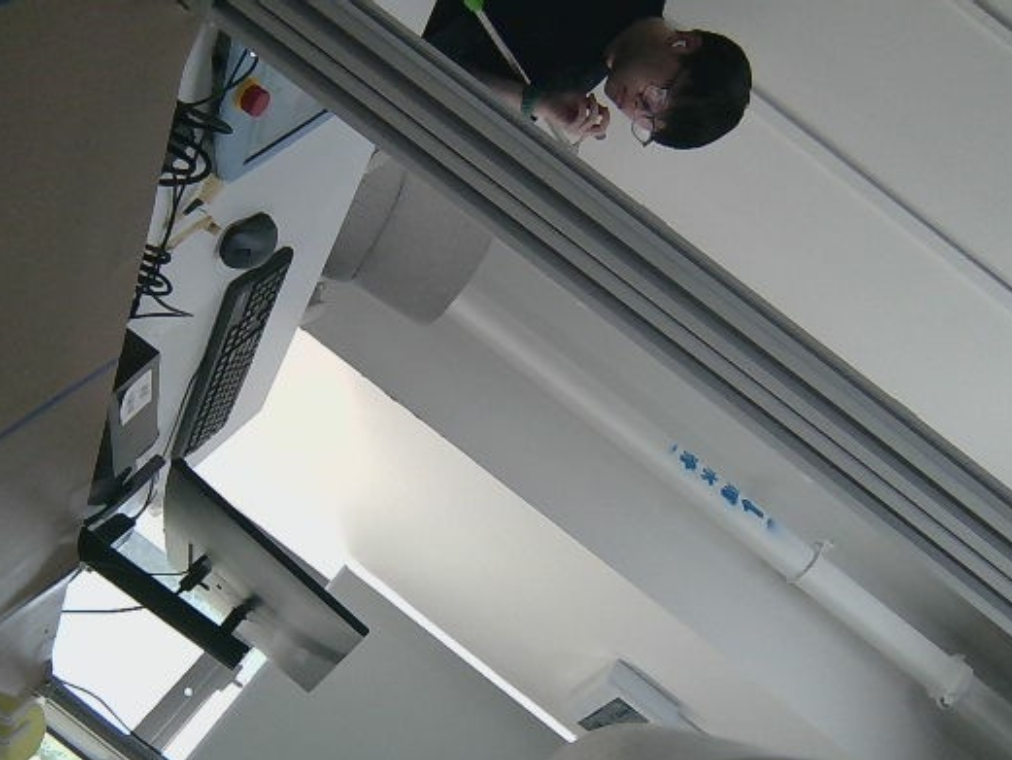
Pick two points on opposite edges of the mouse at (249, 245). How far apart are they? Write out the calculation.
Real size ~ 6.1 cm
Edges: (240, 223), (258, 265)
Size in the image = sqrt((258 - 240)**2 + (265 - 223)**2) = 46 px
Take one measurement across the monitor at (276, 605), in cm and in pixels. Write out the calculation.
Real size ~ 31.3 cm
Edges: (163, 509), (341, 660)
Size in the image = sqrt((341 - 163)**2 + (660 - 509)**2) = 233 px
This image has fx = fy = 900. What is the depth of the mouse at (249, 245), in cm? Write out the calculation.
Depth = focal length * real size / size in the image = 900 * 6.1 / 46 = 119.3 cm
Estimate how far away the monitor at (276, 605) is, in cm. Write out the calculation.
Depth = focal length * real size / size in the image = 900 * 31.3 / 233 = 120.9 cm
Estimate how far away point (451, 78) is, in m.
0.510
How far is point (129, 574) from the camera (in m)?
1.268
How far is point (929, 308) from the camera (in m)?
2.369
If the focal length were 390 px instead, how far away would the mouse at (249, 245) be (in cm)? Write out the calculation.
Depth = focal length * real size / size in the image = 390 * 6.1 / 46 = 51.7 cm
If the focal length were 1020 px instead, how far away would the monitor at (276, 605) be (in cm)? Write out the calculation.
Depth = focal length * real size / size in the image = 1020 * 31.3 / 233 = 137.0 cm
